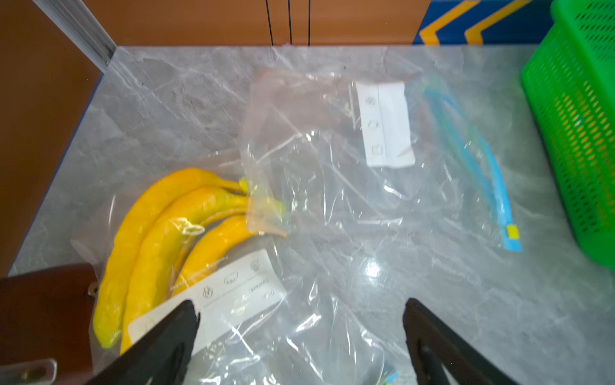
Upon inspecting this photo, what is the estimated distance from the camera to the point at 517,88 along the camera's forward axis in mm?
355

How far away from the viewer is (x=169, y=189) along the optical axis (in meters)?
0.245

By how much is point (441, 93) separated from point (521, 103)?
0.122 meters

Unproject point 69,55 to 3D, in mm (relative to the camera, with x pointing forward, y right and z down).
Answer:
(371, -402, -216)

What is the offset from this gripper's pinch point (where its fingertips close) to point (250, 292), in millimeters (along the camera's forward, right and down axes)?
(115, -50, 45)

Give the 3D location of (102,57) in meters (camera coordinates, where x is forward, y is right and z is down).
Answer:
(0.414, -0.383, -0.236)

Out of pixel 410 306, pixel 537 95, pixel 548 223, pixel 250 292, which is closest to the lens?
pixel 410 306

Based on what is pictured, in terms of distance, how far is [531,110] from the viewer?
0.338 m

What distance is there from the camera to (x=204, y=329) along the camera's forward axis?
7.95 inches

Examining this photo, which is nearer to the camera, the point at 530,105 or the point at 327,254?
the point at 327,254

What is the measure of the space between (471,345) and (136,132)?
0.519 meters

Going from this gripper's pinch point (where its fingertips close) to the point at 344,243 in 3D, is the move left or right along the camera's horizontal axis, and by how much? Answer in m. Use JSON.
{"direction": "right", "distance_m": 0.054}

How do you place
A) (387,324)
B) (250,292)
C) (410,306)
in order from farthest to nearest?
(387,324)
(250,292)
(410,306)

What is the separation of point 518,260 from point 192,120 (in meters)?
0.485

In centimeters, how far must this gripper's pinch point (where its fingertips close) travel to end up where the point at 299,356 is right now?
18.1

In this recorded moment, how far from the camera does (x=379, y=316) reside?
0.243 m

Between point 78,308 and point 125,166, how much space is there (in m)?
0.186

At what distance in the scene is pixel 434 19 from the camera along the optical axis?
1.251ft

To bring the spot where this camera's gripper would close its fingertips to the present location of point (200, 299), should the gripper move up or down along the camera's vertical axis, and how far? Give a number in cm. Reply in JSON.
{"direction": "down", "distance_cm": 4.9}

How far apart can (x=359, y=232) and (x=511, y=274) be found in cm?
18.1

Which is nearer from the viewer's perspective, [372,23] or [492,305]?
[492,305]

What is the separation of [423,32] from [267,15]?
0.288 m

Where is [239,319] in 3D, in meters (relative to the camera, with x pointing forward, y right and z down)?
(0.205, -0.059, 0.116)

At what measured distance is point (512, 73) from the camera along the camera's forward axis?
1.201 feet

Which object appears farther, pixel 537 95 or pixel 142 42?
pixel 142 42

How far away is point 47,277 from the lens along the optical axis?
198 mm

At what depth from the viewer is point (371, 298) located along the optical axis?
25.0 centimetres
